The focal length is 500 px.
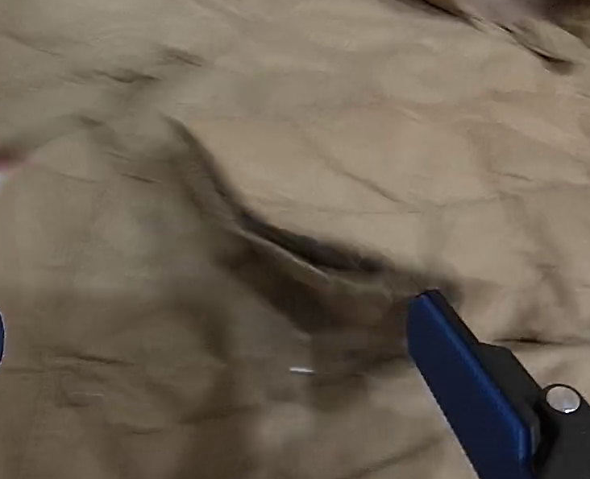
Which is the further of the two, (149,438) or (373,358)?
(373,358)

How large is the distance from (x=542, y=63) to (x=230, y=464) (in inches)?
13.38

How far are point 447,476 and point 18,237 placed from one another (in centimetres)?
17.8

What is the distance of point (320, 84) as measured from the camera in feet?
0.813

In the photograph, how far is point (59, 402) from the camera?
0.146m

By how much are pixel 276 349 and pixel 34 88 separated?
16.4cm

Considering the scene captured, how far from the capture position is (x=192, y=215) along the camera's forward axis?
19.3 cm

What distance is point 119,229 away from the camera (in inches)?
7.21

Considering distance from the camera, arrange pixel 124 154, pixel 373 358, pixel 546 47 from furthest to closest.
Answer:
pixel 546 47
pixel 124 154
pixel 373 358

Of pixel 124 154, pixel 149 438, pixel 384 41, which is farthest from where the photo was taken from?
pixel 384 41

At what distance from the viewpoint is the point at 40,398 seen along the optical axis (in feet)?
0.477

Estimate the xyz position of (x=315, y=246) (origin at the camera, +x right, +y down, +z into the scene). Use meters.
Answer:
(0.007, 0.003, 0.169)

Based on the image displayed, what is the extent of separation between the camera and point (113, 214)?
0.186 metres

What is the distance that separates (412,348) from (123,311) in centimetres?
10.2

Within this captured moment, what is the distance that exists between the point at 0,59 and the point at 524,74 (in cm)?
33.2

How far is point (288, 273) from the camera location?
18.0 cm

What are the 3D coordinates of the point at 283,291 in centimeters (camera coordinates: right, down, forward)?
(-0.4, 1.9, 18.3)

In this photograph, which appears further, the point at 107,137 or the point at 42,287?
the point at 107,137

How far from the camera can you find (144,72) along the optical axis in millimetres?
224

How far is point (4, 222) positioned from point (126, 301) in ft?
0.192

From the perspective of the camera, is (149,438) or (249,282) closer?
(149,438)

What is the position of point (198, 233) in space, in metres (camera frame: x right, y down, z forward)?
(-0.037, -0.002, 0.189)

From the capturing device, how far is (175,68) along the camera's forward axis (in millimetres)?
230
